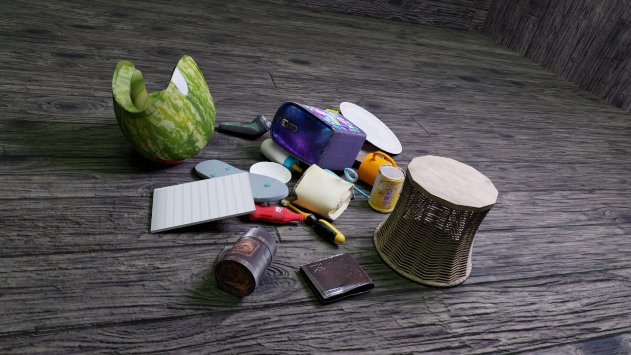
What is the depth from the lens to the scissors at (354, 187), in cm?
110.5
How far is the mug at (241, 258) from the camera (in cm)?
84.0
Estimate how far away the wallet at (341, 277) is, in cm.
88.4
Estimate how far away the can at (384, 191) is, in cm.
112.0
